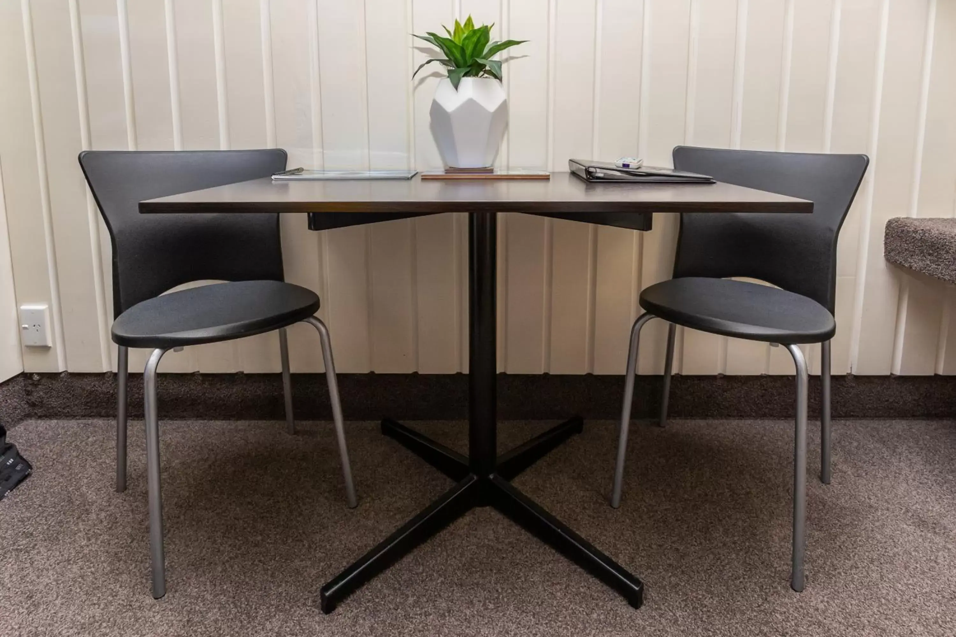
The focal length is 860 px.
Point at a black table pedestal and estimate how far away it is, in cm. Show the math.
Position in the image: (481, 455)
Opposite edges: (481, 504), (487, 212)
Apparent size = √((487 - 481)² + (504 - 212)²) = 292 px
Physical size ≈ 50.4 cm
Distance = focal length · physical size / apparent size = 860 · 50.4 / 292 = 148.4 cm
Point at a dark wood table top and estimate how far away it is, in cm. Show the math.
Position in the image: (474, 197)
Opposite edges: (144, 202), (809, 202)
Apparent size = 809 - 144 = 665 px
Physical size ≈ 87.7 cm
Distance = focal length · physical size / apparent size = 860 · 87.7 / 665 = 113.4 cm
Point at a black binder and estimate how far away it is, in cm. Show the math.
Position in the image: (633, 173)
Opposite edges: (568, 167), (713, 181)
Apparent size = √((713 - 568)² + (181 - 167)²) = 146 px
Physical size ≈ 23.1 cm
Distance = focal length · physical size / apparent size = 860 · 23.1 / 146 = 136.1 cm
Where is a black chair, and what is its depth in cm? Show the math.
Position in the image: (202, 306)
Opposite edges: (163, 592), (179, 153)
Apparent size = √((179 - 163)² + (592 - 153)²) = 439 px
Physical size ≈ 78.3 cm
Distance = focal length · physical size / apparent size = 860 · 78.3 / 439 = 153.4 cm
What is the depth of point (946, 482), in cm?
163.7
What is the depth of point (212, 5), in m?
1.739
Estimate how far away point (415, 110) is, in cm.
177.4
